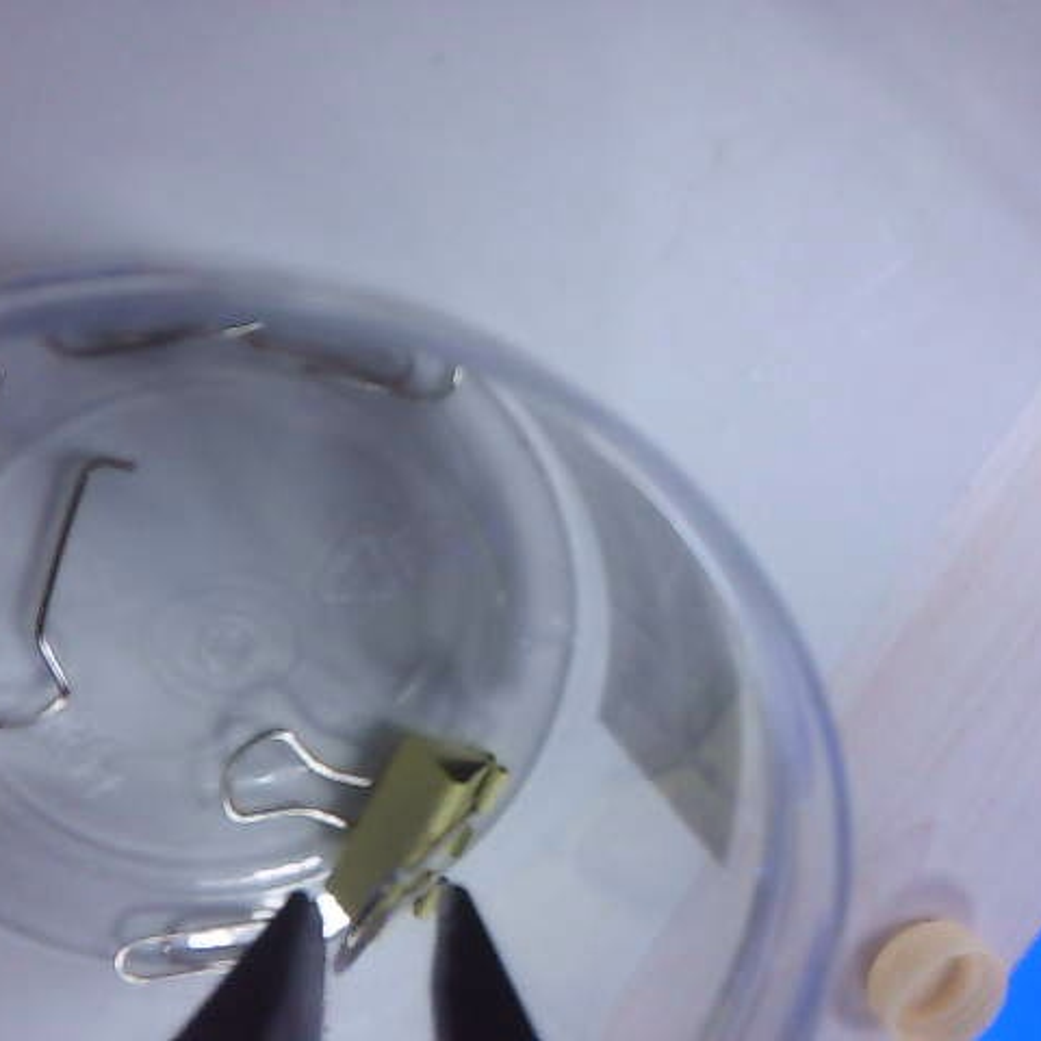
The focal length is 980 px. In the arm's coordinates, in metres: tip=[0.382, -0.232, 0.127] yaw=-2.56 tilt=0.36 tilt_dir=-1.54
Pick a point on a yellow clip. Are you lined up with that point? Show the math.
Yellow clip: at (415, 833)
Where the gripper would land: (354, 728)
Error right in the image: about 0.008 m
Error up in the image: about -0.011 m
Image right, in the arm's axes = (cos(yaw), sin(yaw)) = (cos(-2.56), sin(-2.56)) = (-0.836, -0.549)
Image up, in the arm's axes = (-sin(yaw), cos(yaw)) = (0.549, -0.836)
Move = error right * image right + error up * image up = 0.008 * (-0.836, -0.549) + (-0.011) * (0.549, -0.836) = (-0.013, 0.005) m
Goal = tip + move = (0.382, -0.232) + (-0.013, 0.005) = (0.369, -0.227) m
Length of the move = sqrt((-0.013)^2 + 0.005^2) = 0.014 m
Lined up (within 0.02 m)? 0.014 < 0.02, so yes
